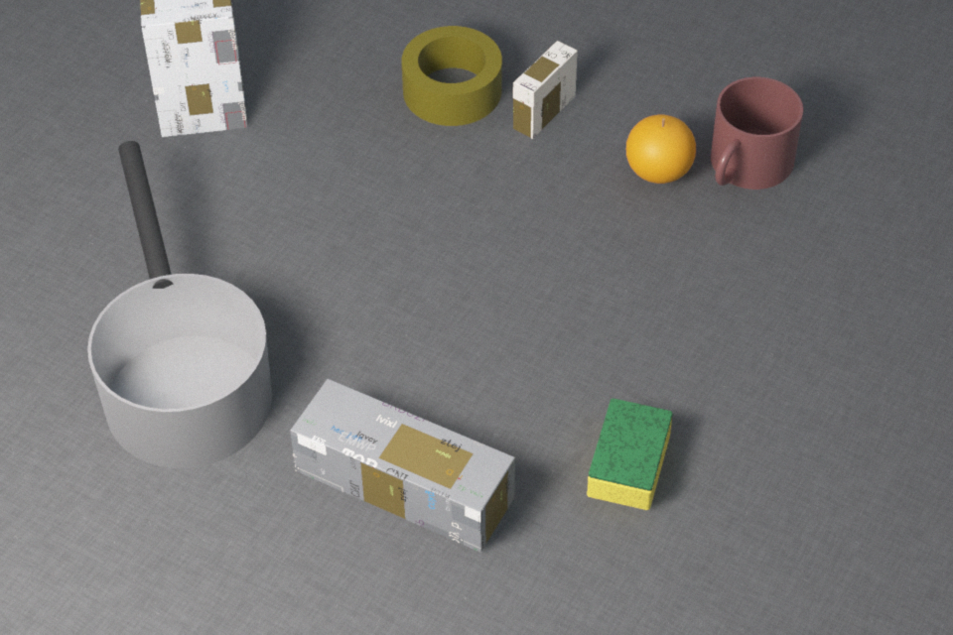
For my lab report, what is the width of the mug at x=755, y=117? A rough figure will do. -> Around 9 cm
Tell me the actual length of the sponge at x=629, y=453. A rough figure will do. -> Around 10 cm
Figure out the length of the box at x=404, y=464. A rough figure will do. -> Around 21 cm
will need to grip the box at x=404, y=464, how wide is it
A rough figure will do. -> Around 9 cm
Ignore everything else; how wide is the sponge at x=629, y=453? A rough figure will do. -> Around 6 cm
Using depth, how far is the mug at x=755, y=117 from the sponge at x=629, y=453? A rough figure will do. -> Around 50 cm
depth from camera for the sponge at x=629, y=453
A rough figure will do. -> Around 187 cm
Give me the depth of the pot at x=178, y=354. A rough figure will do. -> Around 200 cm
